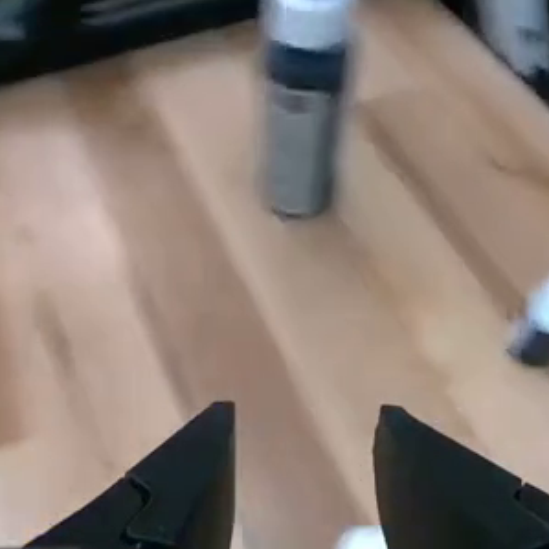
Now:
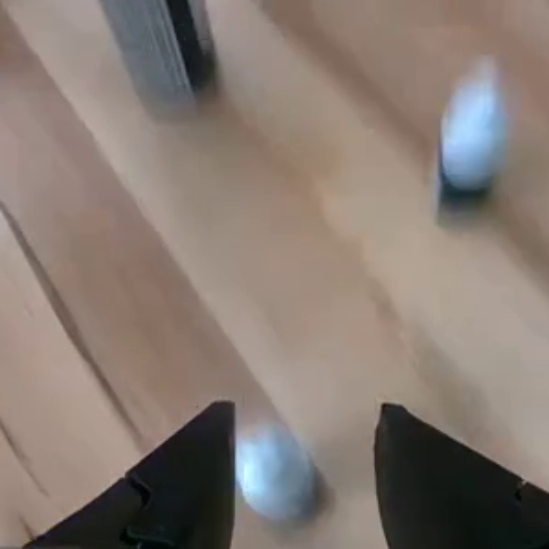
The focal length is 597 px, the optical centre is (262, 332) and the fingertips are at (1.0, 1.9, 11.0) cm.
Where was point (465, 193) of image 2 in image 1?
[543, 353]
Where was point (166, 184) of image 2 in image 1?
[279, 281]
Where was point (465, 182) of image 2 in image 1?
[545, 345]
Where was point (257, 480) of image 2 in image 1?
out of view
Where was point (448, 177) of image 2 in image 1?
[533, 339]
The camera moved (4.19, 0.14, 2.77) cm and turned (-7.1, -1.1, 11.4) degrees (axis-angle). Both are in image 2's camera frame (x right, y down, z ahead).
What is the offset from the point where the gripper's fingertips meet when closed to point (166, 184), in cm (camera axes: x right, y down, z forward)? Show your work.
Same point in image 1: (279, 281)
Lens distortion: small
Without the rotation = (279, 281) rotated by (7.1, 1.1, -11.4) degrees = (273, 202)
Parallax in x = 273 − 166 = 107 px
Pixels from centre = 273 − 262 = 11 px
Depth = (focal length × move right − pixels from centre × move ahead) / parallax = (597 × 4.19 − 11 × 2.77) / 107 = (2501.43 − 30.47) / 107 = 2470.96 / 107 = 23.1 cm
Right of the camera = (x − centre x) × depth / focal length = (166 − 262) × 23.1 / 597 = -3.7 cm
Down from the camera = (y − centre y) × depth / focal length = (184 − 332) × 23.1 / 597 = -5.7 cm
Offset = (right, down, depth) − fingertips = (-3.7, -5.7, 23.1) − (1.0, 1.9, 11.0) = (-4.7, -7.6, 12.1) cm
Would the fingertips close on that exact spot? no
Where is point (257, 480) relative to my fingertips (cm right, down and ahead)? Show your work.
Same point in image 1: out of view, so can't triangulate
Depth ≈ 13.8 cm
Right of the camera = (x − centre x) × depth / focal length = (257 − 262) × 13.8 / 597 = -0.1 cm
Down from the camera = (y − centre y) × depth / focal length = (480 − 332) × 13.8 / 597 = 3.4 cm
Offset = (right, down, depth) − fingertips = (-0.1, 3.4, 13.8) − (1.0, 1.9, 11.0) = (-1.1, 1.5, 2.8) cm
Would the fingertips close on that exact spot? no
